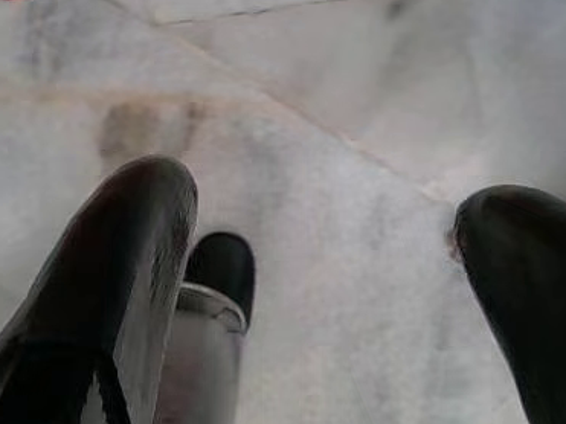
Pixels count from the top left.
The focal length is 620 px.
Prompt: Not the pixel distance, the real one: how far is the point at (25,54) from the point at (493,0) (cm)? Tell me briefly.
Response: Around 48.2 centimeters.

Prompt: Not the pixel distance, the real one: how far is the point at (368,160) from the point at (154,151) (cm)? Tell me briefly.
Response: Around 21.9 centimeters.

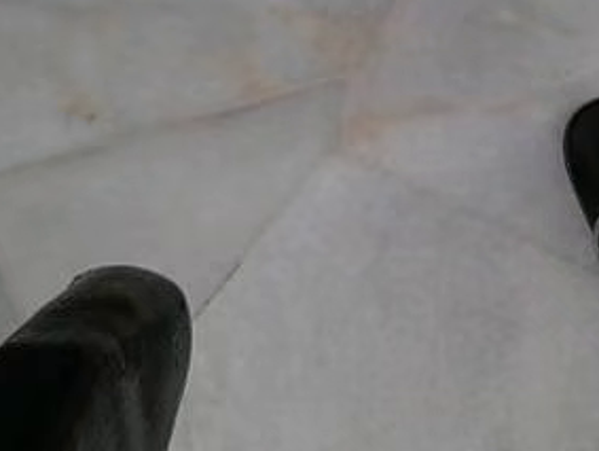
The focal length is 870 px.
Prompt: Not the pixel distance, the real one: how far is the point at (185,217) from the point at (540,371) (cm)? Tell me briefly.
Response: Around 29.2 centimeters.

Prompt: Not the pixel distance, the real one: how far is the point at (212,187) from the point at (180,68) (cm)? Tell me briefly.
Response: Around 9.1 centimeters.

